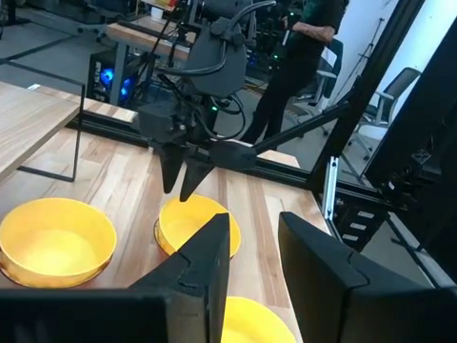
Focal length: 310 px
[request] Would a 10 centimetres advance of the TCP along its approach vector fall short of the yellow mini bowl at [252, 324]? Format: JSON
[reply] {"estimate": true}
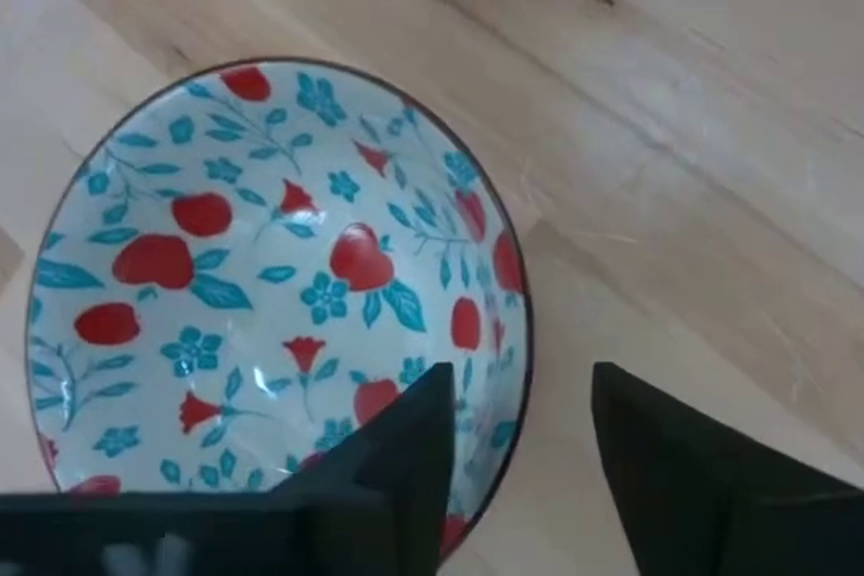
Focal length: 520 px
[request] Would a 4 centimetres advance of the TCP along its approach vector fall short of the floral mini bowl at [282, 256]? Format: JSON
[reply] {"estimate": true}
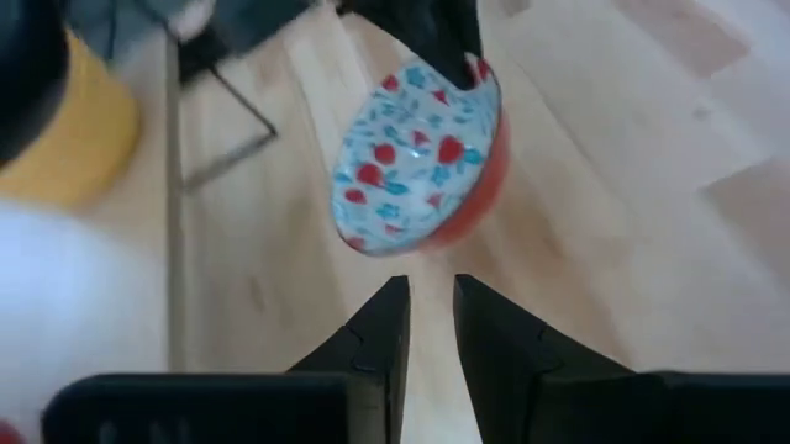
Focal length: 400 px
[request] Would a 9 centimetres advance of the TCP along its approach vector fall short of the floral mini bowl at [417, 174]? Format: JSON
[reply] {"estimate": true}
